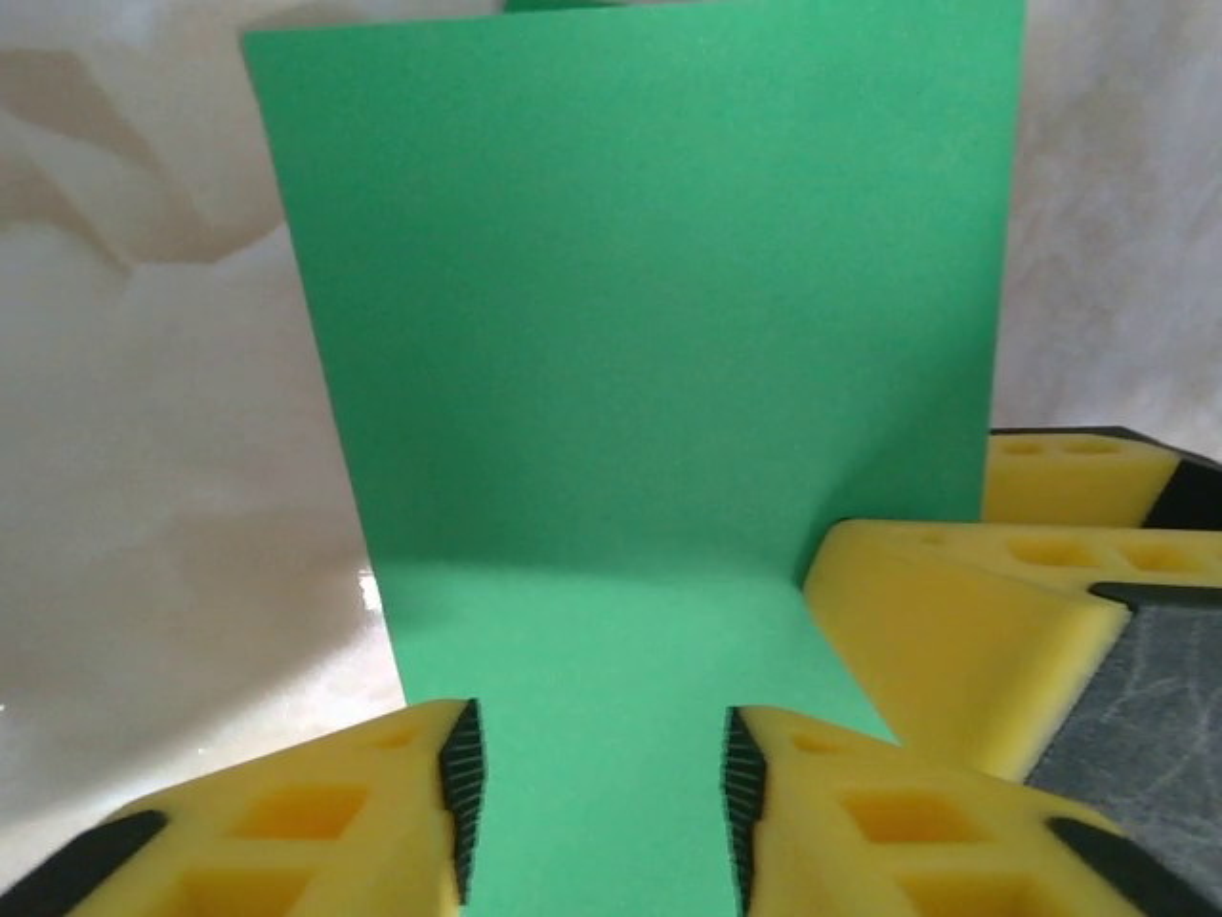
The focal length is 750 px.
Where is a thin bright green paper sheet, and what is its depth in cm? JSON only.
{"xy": [652, 268], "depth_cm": 9.8}
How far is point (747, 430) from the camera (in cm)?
10.9
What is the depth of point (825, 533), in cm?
11.6
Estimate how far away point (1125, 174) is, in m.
0.192
